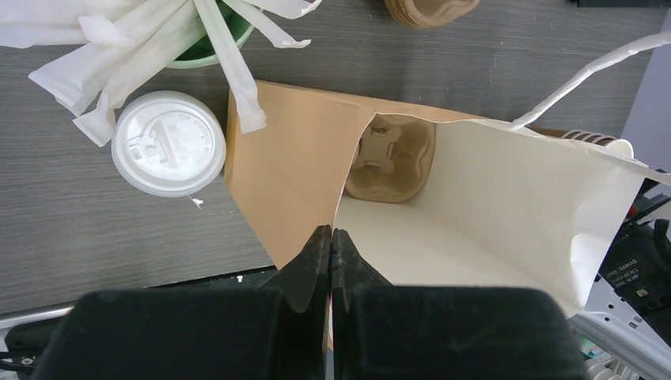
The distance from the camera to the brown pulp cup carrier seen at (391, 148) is 37.3 centimetres.
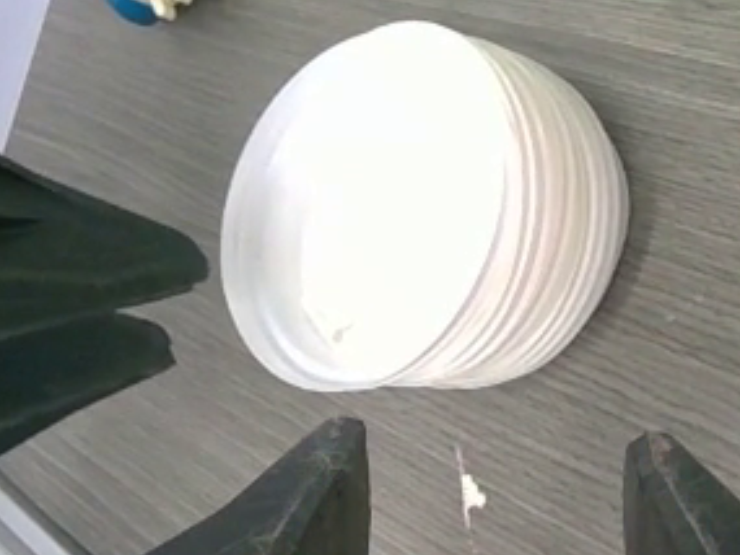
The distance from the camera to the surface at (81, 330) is 28.5 centimetres.
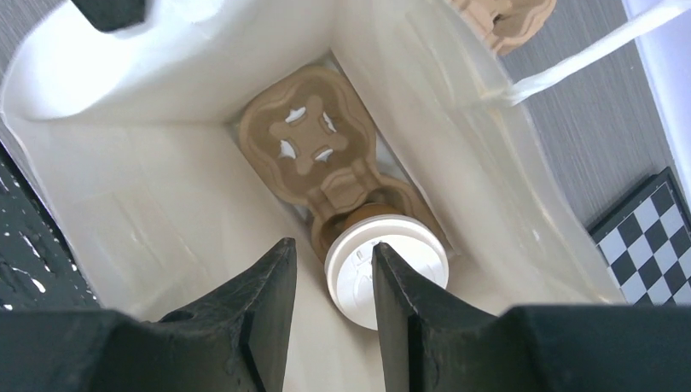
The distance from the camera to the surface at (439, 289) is 9.3 centimetres.
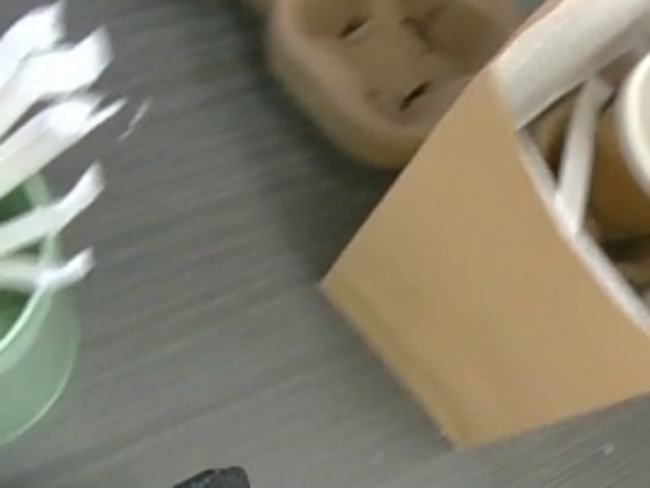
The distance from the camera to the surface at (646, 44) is 52.5 centimetres.
